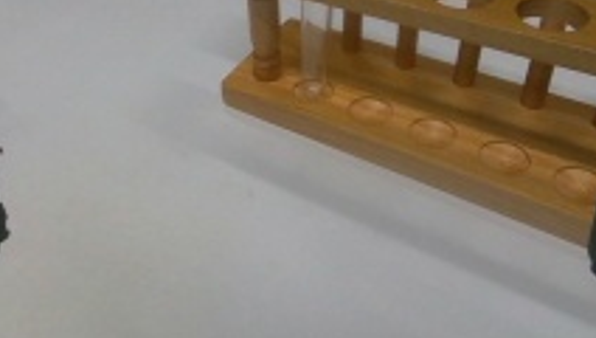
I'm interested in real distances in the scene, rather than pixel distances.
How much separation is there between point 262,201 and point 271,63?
0.230ft

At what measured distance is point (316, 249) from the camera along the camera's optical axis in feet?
0.831

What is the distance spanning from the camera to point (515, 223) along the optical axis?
0.852 ft

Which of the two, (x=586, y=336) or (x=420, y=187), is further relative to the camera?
(x=420, y=187)

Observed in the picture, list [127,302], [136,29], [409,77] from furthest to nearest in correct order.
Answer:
[136,29], [409,77], [127,302]

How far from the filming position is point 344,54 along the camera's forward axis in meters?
0.314

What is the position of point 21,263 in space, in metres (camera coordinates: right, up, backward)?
(-0.117, -0.040, -0.250)

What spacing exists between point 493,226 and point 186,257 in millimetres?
125

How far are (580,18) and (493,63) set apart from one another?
11.1 centimetres

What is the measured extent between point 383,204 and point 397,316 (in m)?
0.053

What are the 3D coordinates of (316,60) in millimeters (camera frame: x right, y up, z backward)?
(8, 50, -278)

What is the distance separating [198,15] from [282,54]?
0.283 feet

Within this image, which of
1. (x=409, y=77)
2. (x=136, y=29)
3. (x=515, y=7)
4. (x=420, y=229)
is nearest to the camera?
(x=515, y=7)

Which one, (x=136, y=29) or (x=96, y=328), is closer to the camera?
(x=96, y=328)

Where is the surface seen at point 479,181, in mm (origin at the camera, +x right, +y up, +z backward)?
(72, -4, -258)

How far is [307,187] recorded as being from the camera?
276mm

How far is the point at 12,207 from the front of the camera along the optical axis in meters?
0.270

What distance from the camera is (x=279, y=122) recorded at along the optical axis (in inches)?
11.81

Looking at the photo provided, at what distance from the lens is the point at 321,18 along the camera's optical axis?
261 mm

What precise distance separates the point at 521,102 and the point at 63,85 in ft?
0.777

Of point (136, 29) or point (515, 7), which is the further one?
point (136, 29)

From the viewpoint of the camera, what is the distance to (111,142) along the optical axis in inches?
11.74

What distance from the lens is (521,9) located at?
22.0 centimetres
